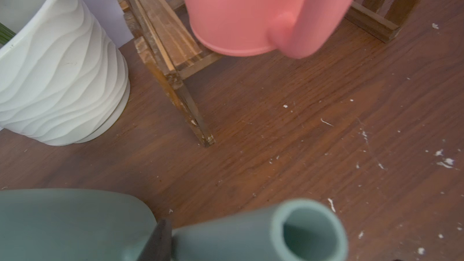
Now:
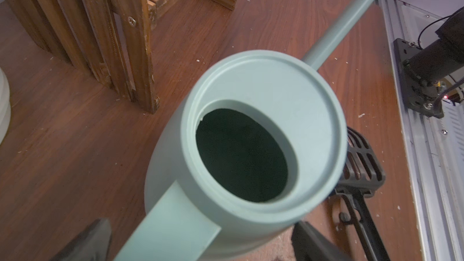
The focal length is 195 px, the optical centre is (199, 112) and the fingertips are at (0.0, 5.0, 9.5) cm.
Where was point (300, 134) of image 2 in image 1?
out of view
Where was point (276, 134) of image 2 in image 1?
out of view
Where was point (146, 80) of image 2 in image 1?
[189, 123]
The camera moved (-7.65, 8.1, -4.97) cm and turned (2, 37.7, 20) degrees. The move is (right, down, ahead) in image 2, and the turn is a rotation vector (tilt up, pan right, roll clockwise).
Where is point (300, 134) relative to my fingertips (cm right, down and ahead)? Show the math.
Same point in image 1: out of view, so can't triangulate
Depth by eye ≈ 10.2 cm
Right of the camera = (x - centre x) · depth / focal length = (300 - 199) · 10.2 / 195 = 5.3 cm
Down from the camera = (y - centre y) · depth / focal length = (134 - 112) · 10.2 / 195 = 1.2 cm
Offset = (right, down, depth) - fingertips = (5.3, 1.2, 10.2) - (0.0, 5.0, 9.5) = (5.3, -3.8, 0.7) cm
Would closing now pinch that exact spot? no
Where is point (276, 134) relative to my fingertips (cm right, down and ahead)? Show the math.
Same point in image 1: out of view, so can't triangulate
Depth by eye ≈ 10.7 cm
Right of the camera = (x - centre x) · depth / focal length = (276 - 199) · 10.7 / 195 = 4.2 cm
Down from the camera = (y - centre y) · depth / focal length = (134 - 112) · 10.7 / 195 = 1.2 cm
Offset = (right, down, depth) - fingertips = (4.2, 1.2, 10.7) - (0.0, 5.0, 9.5) = (4.2, -3.8, 1.2) cm
Would closing now pinch that exact spot? no
